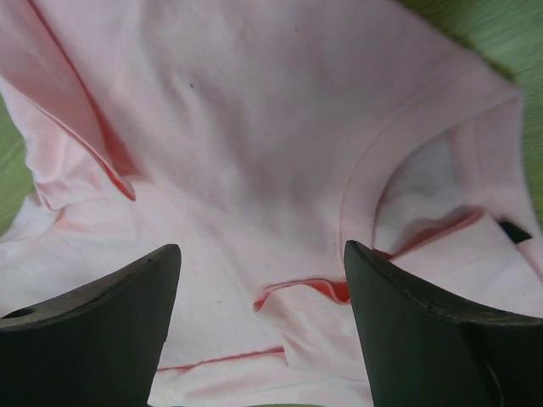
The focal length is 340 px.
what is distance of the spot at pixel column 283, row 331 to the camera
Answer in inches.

Around 11.0 in

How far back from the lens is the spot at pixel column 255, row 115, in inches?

Around 5.9 in

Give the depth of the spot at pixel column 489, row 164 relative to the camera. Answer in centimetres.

Around 13.0 cm

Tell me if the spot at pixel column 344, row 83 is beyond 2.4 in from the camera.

Yes

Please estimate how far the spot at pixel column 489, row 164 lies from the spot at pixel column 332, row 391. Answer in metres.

Around 0.284 m

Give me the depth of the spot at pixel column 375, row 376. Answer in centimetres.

Around 10.8 cm

